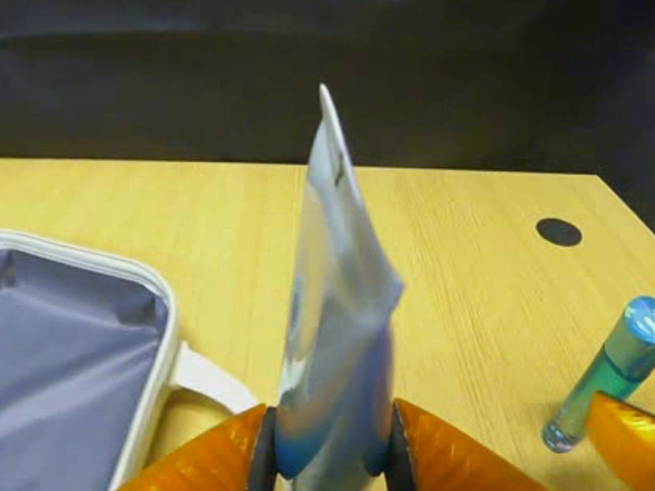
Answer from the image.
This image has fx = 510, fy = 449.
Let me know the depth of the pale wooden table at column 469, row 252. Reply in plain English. Measured from the camera, the pale wooden table at column 469, row 252 is 47.1 centimetres away.
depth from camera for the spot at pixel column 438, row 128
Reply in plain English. The spot at pixel column 438, row 128 is at a depth of 56.4 centimetres.
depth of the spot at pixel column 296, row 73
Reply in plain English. The spot at pixel column 296, row 73 appears at a camera distance of 51.3 centimetres.
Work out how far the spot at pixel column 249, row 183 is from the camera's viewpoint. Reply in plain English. The distance from the camera to the spot at pixel column 249, row 183 is 55.6 centimetres.
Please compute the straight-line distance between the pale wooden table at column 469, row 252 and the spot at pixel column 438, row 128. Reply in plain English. The spot at pixel column 438, row 128 lies at a distance from the pale wooden table at column 469, row 252 of about 18.9 centimetres.
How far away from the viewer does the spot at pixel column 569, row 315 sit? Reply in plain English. Measured from the camera, the spot at pixel column 569, row 315 is 40.2 centimetres away.
